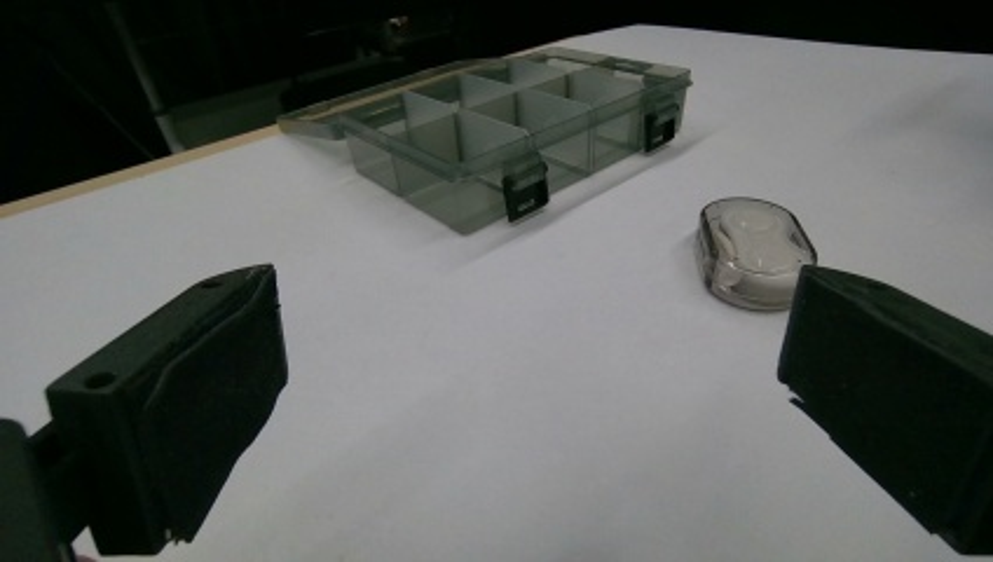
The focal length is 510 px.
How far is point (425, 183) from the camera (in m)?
0.27
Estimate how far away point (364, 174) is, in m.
0.33
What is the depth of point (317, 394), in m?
0.18
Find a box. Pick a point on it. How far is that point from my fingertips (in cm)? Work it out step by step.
Where the fingertips would meet: pixel (540, 315), depth ≈ 11.4 cm
Box: pixel (481, 134), depth ≈ 29.3 cm
Forward = object depth − fingertip depth = 29.3 − 11.4 = 17.9 cm
Right of the fingertips ≈ -1.9 cm
Down from the fingertips ≈ -9.2 cm
Straight-line distance = √(forward² + right² + down²) = √(17.9² + (-1.9)² + (-9.2)²) = 20.2 cm
